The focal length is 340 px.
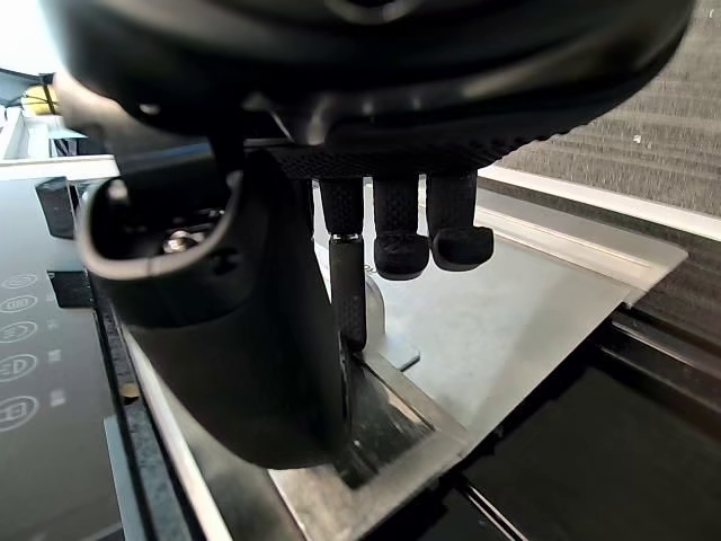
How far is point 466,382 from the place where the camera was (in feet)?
0.470

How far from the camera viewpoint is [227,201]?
5.5cm

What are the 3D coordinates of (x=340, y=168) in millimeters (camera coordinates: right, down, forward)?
(-7, -26, 83)

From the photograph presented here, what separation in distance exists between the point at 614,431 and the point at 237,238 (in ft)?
0.502

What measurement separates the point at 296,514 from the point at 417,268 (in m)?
0.082

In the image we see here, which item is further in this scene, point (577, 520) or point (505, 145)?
point (577, 520)

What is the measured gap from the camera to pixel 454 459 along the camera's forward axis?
0.357 feet

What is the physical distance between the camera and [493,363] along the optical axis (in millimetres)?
153

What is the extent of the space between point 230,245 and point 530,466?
124mm

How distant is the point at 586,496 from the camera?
11.4cm

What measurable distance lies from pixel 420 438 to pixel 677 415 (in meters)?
0.110

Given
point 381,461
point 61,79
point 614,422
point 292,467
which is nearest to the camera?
point 61,79

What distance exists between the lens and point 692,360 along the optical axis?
158 millimetres

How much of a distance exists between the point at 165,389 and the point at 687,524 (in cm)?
19.6

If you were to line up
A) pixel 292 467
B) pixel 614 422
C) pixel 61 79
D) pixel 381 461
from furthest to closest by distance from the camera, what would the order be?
pixel 614 422, pixel 381 461, pixel 292 467, pixel 61 79

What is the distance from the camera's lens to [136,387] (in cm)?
13.5

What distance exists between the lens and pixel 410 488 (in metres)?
0.099

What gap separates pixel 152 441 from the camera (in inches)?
4.55

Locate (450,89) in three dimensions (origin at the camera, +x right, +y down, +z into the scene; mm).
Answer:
(12, -28, 51)

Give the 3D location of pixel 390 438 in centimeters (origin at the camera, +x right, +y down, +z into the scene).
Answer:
(0.7, 5.4, 11.1)

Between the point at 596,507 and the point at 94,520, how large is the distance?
165 millimetres

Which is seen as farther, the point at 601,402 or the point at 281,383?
the point at 601,402

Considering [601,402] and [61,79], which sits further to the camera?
[601,402]
